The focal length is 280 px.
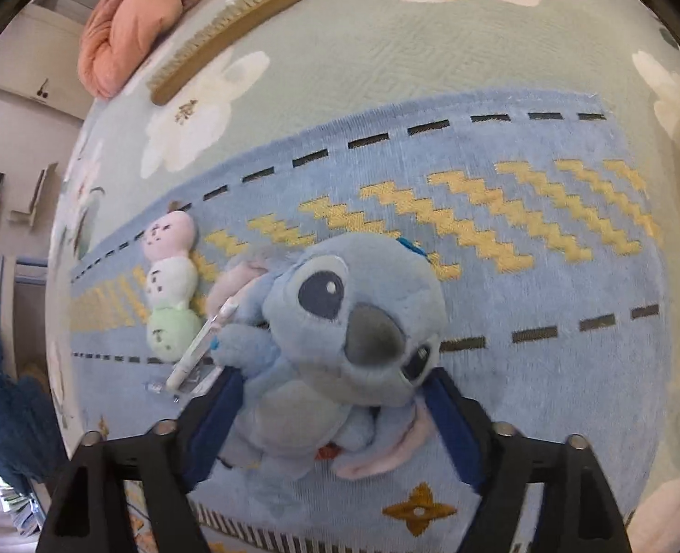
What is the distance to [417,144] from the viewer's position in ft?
0.466

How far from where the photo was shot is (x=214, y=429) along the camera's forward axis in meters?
0.075

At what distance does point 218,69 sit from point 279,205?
8.63 inches

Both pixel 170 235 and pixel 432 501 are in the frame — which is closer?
pixel 432 501

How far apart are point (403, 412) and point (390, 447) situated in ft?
0.069

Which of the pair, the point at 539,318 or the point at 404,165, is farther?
the point at 404,165

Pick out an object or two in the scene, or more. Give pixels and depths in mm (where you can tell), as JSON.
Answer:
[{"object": "wooden brush", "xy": [218, 40]}, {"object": "blue stuffed toy", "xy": [343, 330], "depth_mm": 97}, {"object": "white pen", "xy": [200, 344]}, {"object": "flowered cloth", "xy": [398, 49]}, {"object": "three-ball plush", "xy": [170, 284], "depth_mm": 184}]

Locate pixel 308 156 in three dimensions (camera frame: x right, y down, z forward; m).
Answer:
(-0.019, -0.076, 0.169)

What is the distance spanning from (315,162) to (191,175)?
124mm

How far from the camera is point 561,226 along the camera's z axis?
0.360ft

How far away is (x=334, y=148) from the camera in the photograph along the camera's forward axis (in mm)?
162

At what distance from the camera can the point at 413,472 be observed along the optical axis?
0.120 meters

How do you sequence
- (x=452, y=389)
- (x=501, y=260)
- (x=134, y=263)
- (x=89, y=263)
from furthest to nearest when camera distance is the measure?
(x=89, y=263), (x=134, y=263), (x=501, y=260), (x=452, y=389)

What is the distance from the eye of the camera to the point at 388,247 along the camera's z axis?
0.342 ft

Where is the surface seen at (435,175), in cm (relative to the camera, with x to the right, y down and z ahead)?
(5.0, -5.4, 13.8)

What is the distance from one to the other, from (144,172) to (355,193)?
10.42 inches

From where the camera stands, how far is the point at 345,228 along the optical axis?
0.504ft

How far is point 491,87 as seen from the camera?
128 mm
